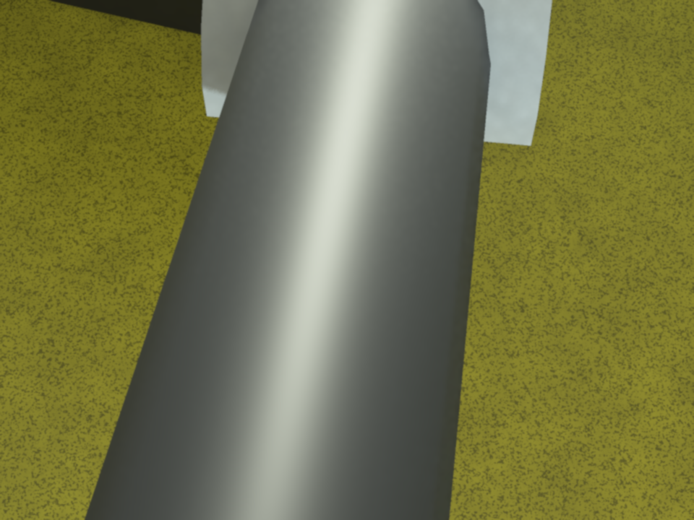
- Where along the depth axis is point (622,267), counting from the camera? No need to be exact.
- Roughly 6 ft from the viewpoint.
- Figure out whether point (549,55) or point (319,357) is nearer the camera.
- That's point (319,357).
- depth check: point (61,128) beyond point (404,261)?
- Yes
